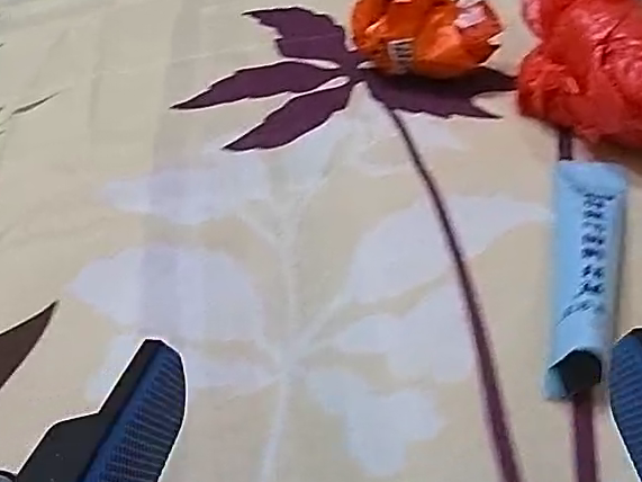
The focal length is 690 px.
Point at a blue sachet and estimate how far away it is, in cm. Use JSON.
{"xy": [587, 278], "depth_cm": 16.6}
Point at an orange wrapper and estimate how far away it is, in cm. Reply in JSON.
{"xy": [421, 25], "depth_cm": 25.1}
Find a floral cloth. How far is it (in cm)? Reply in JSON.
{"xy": [50, 228], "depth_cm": 21.8}
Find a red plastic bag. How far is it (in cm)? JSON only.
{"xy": [612, 70], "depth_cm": 20.3}
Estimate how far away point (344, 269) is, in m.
0.196
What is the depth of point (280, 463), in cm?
15.0
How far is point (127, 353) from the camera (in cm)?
17.7
